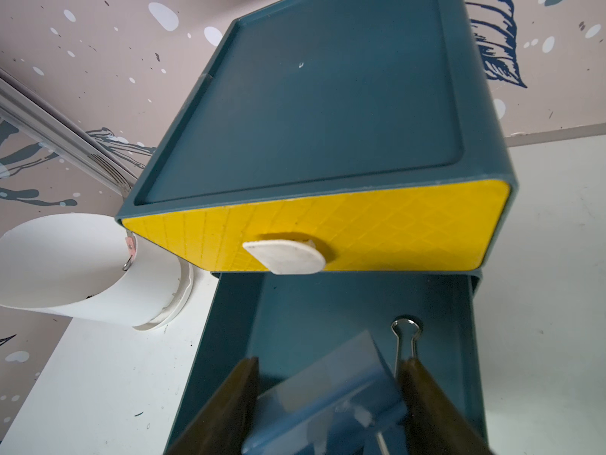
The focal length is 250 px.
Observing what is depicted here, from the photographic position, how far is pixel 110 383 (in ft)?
1.284

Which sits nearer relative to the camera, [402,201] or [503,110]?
[402,201]

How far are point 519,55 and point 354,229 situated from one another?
350 millimetres

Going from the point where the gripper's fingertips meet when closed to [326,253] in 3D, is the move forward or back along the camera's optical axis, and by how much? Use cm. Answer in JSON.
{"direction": "forward", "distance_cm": 3.7}

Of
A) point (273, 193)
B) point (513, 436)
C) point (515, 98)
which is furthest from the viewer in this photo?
point (515, 98)

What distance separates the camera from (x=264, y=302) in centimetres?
25.0

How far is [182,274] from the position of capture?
40.9 centimetres

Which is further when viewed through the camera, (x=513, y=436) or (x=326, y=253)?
(x=513, y=436)

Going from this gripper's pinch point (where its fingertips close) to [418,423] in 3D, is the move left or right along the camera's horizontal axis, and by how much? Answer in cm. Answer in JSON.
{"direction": "right", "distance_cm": 2.5}

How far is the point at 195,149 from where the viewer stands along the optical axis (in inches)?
6.08

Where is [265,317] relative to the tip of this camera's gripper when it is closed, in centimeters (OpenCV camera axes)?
(-4.4, 2.9, 14.8)

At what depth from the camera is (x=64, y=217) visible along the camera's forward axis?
1.147 ft

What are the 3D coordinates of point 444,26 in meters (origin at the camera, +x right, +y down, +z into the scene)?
(0.069, -0.091, 0.117)

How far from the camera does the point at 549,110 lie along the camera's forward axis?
30.8 centimetres

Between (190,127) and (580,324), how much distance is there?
0.352 metres

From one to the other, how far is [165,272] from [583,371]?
1.523 feet

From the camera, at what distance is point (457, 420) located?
0.061 meters

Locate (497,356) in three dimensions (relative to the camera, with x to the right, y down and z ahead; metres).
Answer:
(0.180, 0.112, 0.221)

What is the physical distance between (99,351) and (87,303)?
0.180m

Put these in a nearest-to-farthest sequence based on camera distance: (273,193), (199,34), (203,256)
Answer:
(273,193)
(203,256)
(199,34)

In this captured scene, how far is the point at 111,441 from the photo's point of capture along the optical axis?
34.6 cm

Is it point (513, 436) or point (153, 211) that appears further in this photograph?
point (513, 436)

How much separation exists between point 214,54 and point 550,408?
38.6 cm

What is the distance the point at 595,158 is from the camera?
0.262 m

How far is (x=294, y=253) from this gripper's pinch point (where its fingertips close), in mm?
50

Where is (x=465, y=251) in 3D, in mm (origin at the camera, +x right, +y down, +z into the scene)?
(73, 10, 108)

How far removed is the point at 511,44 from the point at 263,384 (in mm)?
428
